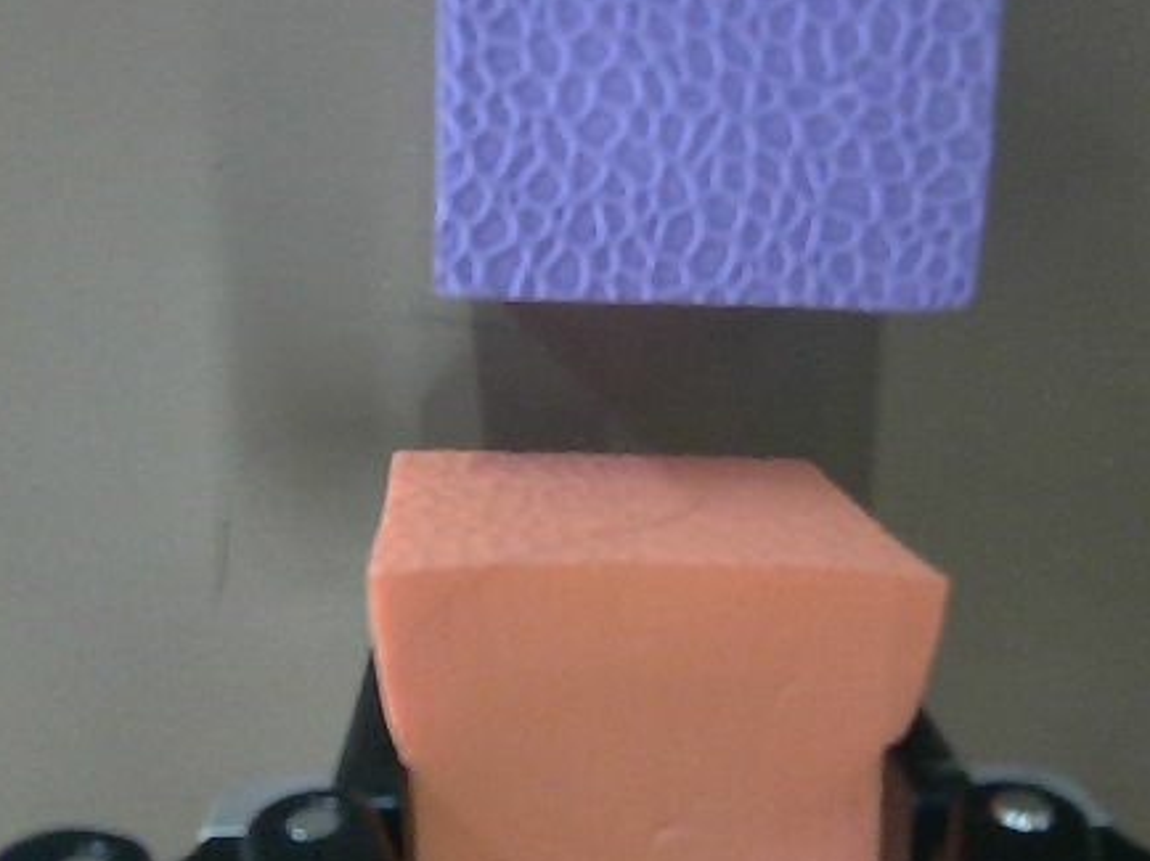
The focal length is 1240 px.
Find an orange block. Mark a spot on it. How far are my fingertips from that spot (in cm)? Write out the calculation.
Where the fingertips would meet: at (630, 706), depth ≈ 15.9 cm
Orange block: at (653, 663), depth ≈ 12.8 cm
Forward = object depth - fingertip depth = 12.8 - 15.9 = -3.1 cm
Right of the fingertips ≈ 0.0 cm
Down from the fingertips ≈ -1.2 cm
Straight-line distance = √(forward² + right² + down²) = √((-3.1)² + 0.0² + (-1.2)²) = 3.3 cm
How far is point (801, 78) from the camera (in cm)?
13.0
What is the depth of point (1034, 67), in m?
0.193
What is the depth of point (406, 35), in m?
0.191
